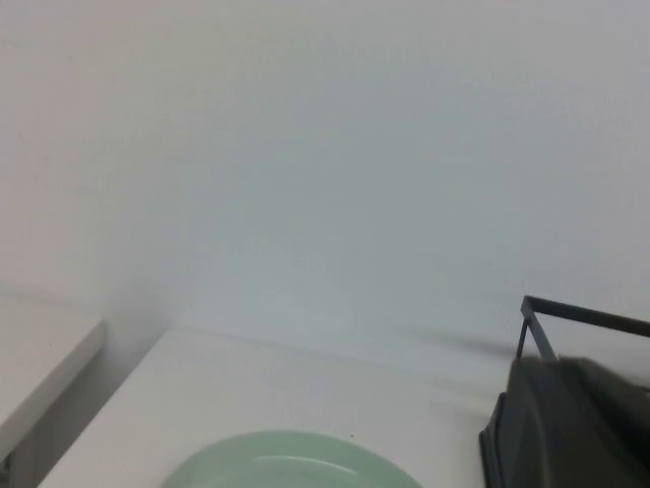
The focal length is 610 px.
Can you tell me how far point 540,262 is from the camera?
55.5 cm

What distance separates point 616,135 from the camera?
511 mm

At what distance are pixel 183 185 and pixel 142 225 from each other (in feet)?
0.19

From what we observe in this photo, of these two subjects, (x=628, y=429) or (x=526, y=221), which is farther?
(x=526, y=221)

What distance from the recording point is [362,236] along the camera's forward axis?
568 mm

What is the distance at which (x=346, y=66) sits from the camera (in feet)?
1.69

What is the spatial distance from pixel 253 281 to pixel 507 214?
24.3cm

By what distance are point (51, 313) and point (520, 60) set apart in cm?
48.3

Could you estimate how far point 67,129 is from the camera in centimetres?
56.5

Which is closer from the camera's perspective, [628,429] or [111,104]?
[628,429]

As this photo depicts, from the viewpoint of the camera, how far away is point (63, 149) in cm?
57.2

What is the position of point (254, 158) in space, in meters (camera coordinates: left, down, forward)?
(0.060, -0.090, 0.553)

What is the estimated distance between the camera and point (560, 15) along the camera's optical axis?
47.7 cm

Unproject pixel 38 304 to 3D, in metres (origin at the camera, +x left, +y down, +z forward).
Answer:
(0.280, 0.046, 0.615)

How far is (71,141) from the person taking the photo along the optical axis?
569 mm

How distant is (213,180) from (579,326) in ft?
1.19

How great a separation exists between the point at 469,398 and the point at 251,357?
22.0 centimetres

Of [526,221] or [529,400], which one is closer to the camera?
[529,400]

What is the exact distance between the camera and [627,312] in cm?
56.2

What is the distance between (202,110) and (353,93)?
0.440ft

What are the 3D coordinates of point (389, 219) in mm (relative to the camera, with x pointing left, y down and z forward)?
(-62, -35, 559)
